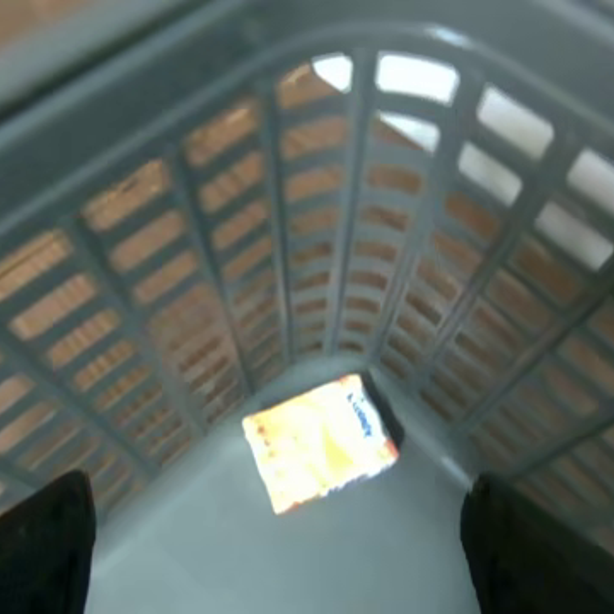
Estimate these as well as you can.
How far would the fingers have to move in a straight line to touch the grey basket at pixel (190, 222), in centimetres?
12.1
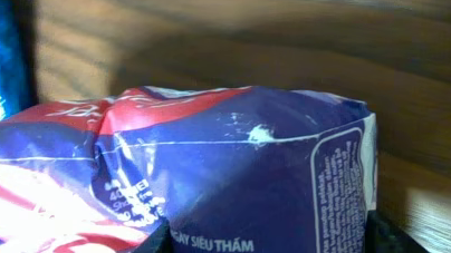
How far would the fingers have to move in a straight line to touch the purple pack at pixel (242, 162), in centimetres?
3.4
